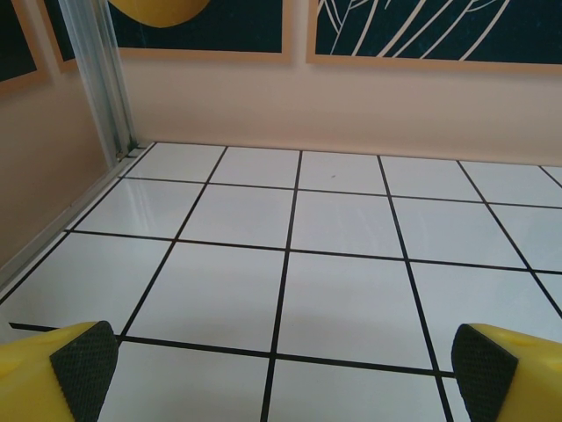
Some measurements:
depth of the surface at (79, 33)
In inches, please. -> It's 16.4 inches away.
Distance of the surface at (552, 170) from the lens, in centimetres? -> The depth is 42.5 centimetres.
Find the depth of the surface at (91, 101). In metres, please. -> It's roughly 0.456 metres from the lens.
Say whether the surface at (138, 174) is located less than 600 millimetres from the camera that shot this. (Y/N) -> Y.
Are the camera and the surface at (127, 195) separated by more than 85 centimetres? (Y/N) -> N.
